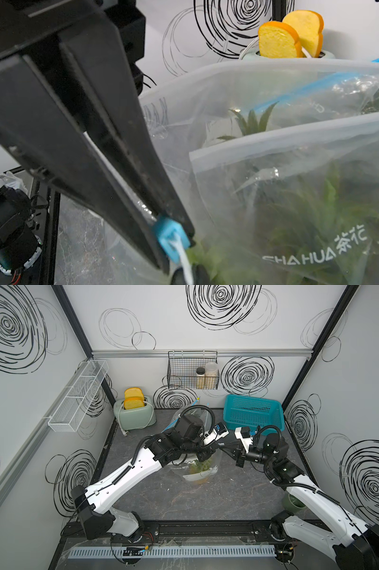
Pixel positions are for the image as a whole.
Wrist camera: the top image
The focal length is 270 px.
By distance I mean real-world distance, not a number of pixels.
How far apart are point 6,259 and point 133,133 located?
19.33 inches

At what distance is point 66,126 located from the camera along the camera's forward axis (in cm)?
8.1

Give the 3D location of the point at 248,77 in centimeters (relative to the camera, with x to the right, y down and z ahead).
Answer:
(5.7, -6.0, 25.7)

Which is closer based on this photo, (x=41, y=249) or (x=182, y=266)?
(x=182, y=266)

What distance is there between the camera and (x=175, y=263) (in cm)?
8.9

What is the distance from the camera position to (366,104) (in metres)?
0.262

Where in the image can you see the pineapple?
[310, 216]

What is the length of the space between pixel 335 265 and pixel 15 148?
0.191m

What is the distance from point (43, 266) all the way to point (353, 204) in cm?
50.2

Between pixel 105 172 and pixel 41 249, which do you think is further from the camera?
pixel 41 249

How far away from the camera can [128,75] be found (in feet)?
0.295

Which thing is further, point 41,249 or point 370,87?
point 41,249

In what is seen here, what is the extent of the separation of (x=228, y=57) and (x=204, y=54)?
8.2 cm

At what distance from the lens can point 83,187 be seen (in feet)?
0.267

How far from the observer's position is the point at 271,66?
0.805ft

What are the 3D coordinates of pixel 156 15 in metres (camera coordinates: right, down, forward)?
(-0.087, -0.311, 0.683)

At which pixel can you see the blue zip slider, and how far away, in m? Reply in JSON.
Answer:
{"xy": [168, 233], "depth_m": 0.089}

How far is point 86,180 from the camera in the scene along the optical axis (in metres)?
0.081

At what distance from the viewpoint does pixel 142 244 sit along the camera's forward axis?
0.087 metres
